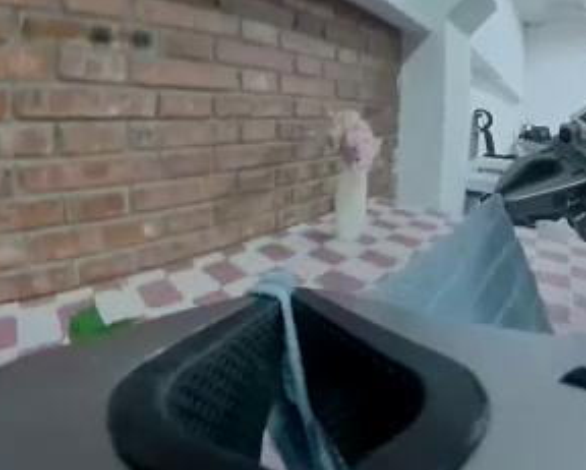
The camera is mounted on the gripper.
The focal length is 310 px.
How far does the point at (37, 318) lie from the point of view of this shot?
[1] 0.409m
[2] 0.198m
[1]
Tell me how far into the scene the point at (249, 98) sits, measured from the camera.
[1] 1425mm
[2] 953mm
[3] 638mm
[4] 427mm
[3]
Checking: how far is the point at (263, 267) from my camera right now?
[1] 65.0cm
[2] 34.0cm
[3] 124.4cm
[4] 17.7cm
[1]
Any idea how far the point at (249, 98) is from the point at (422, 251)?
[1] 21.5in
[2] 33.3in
[1]
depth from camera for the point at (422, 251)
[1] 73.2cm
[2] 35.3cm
[1]
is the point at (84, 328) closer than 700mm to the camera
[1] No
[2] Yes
[2]
